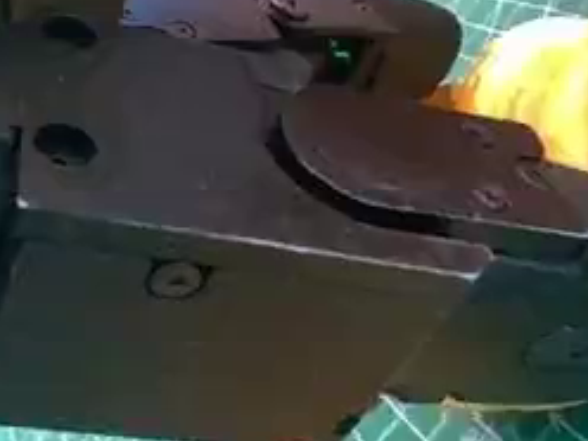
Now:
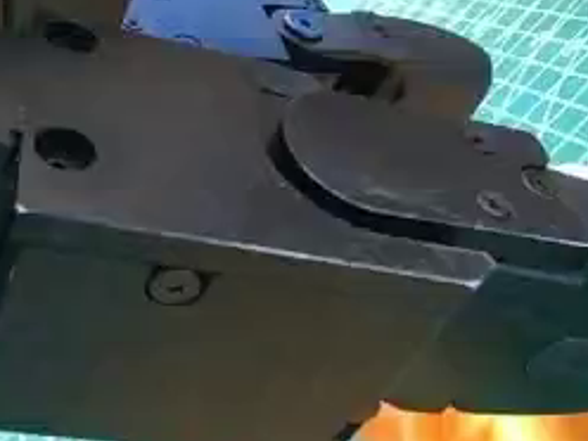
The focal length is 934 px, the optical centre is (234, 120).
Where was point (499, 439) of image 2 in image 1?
hidden
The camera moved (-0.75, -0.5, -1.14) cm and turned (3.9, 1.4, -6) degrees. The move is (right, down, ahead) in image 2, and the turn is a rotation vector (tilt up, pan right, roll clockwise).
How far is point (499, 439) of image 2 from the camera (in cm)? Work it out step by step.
In image 1: hidden, so can't triangulate
Depth ≈ 14.2 cm
